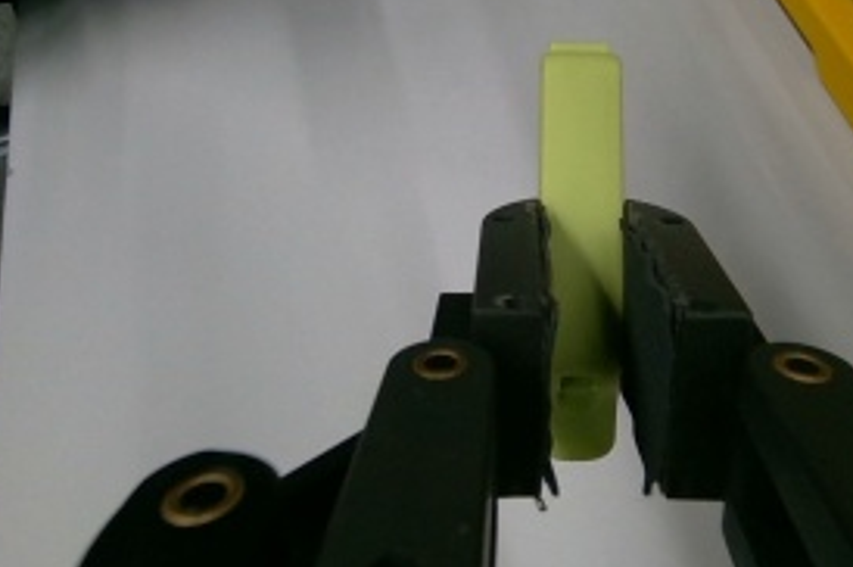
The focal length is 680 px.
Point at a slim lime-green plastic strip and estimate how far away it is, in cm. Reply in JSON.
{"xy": [580, 73], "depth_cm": 9.1}
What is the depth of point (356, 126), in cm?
27.7
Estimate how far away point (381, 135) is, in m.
0.27
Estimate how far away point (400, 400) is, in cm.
6.0
